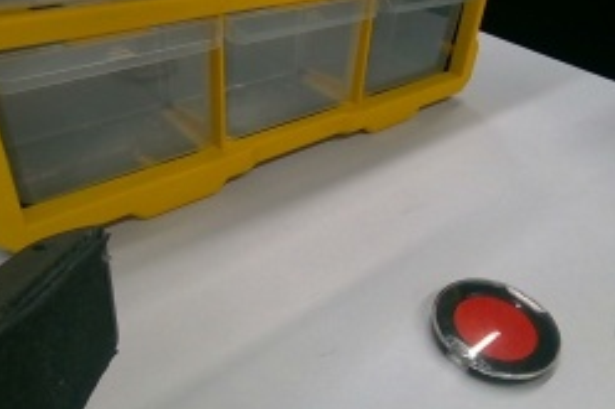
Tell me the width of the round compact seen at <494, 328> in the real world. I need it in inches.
Measured across, the round compact seen at <494, 328> comes to 2.4 inches.

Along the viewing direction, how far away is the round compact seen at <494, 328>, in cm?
In this image, the depth of the round compact seen at <494, 328> is roughly 25.9 centimeters.

